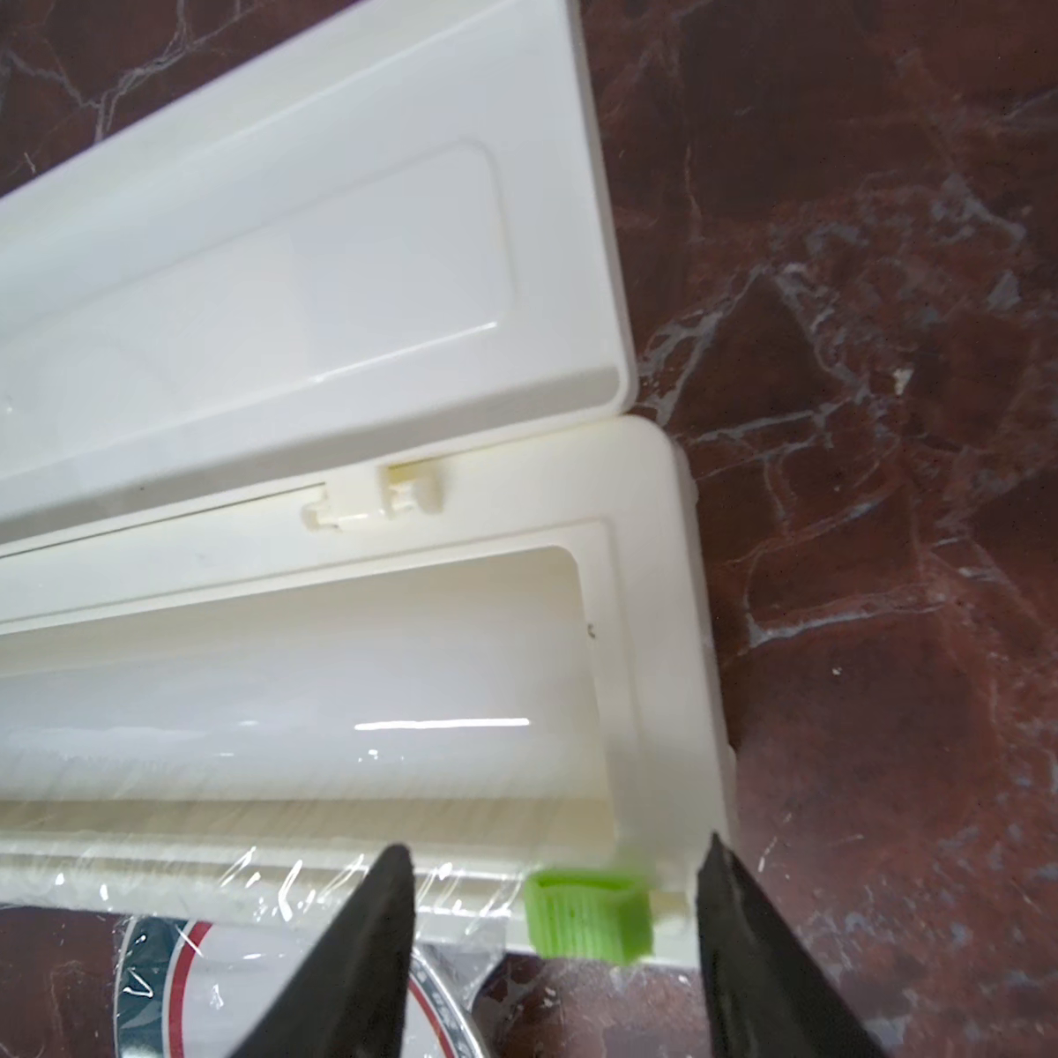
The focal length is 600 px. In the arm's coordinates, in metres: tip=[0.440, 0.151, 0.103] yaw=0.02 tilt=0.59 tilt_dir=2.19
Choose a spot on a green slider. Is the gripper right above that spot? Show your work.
Green slider: pixel (585, 915)
Where the gripper would land: (662, 715)
Gap right in the image ~ 0.003 m
Gap up in the image ~ -0.009 m
Image right, in the arm's axes = (cos(yaw), sin(yaw)) = (cos(0.02), sin(0.02)) = (1.000, 0.020)
Image up, in the arm's axes = (-sin(yaw), cos(yaw)) = (-0.020, 1.000)
Move = gap right * image right + gap up * image up = 0.003 * (1.000, 0.020) + (-0.009) * (-0.020, 1.000) = (0.003, -0.009) m
Target = tip + move = (0.440, 0.151) + (0.003, -0.009) = (0.443, 0.142) m
Length of the move = sqrt(0.003**2 + (-0.009)**2) = 0.009 m
Lined up (within 0.02 m)? 0.009 < 0.02, so yes
